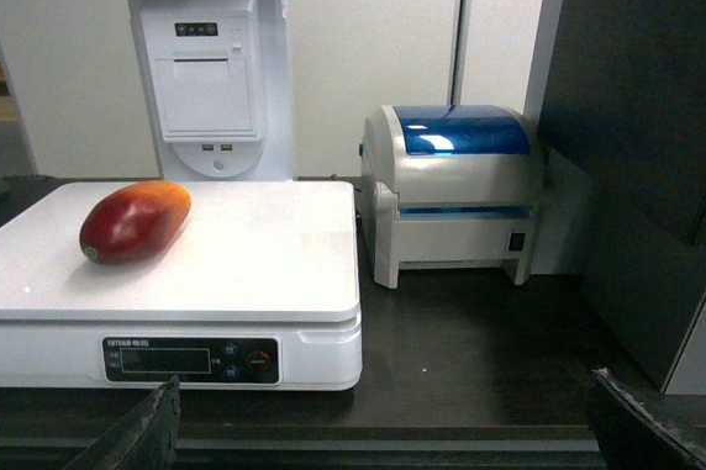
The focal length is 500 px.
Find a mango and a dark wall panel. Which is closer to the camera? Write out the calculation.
Mango: at (133, 222), depth: about 39.0 cm
Dark wall panel: at (644, 162), depth: about 32.4 cm
Compare the depths: 32.4 < 39.0
Closer: dark wall panel
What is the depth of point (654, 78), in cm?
31.3
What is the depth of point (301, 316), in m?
0.360
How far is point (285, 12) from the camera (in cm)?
60.5
